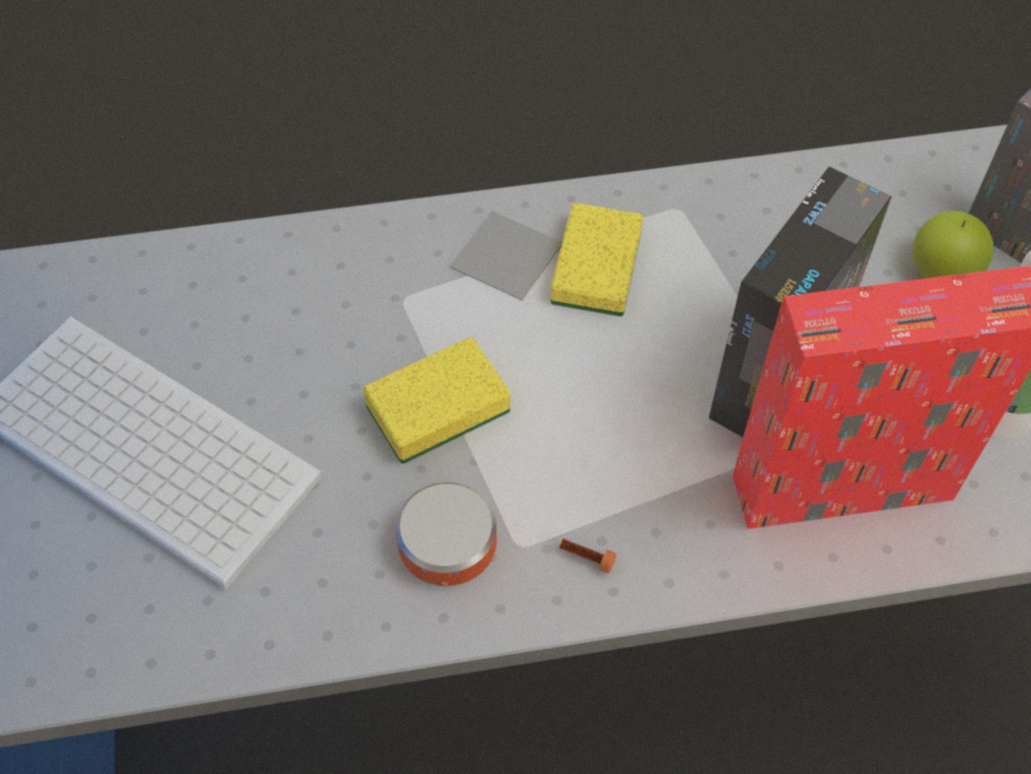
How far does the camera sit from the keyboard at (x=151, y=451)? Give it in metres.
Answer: Depth: 1.18m.
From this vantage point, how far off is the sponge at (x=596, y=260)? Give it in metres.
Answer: 1.28m, roughly.
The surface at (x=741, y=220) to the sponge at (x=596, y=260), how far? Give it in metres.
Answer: I get 0.17m.
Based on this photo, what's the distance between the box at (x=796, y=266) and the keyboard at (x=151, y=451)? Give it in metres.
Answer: About 0.58m.
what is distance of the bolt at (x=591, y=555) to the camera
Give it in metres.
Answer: Close to 1.13m.
